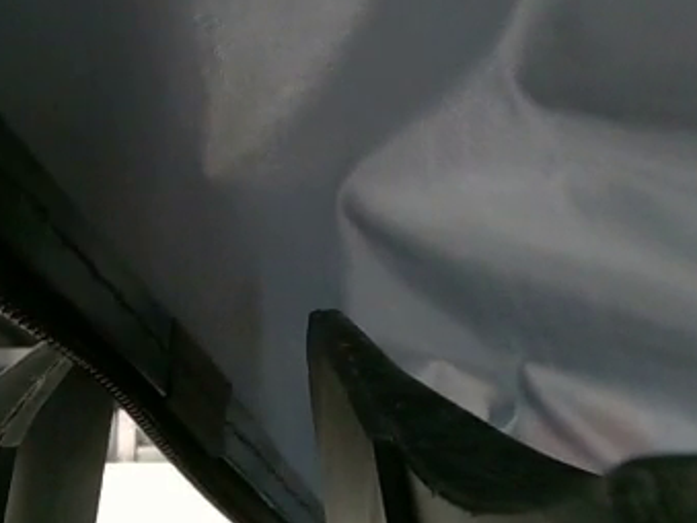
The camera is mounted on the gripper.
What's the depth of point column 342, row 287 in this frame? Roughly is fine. 24 cm.
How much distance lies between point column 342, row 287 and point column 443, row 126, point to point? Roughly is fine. 6 cm.
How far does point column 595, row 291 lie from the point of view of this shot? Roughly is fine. 29 cm.
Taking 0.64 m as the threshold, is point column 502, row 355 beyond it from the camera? No.
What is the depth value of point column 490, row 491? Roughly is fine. 7 cm.
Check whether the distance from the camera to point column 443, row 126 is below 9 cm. No.
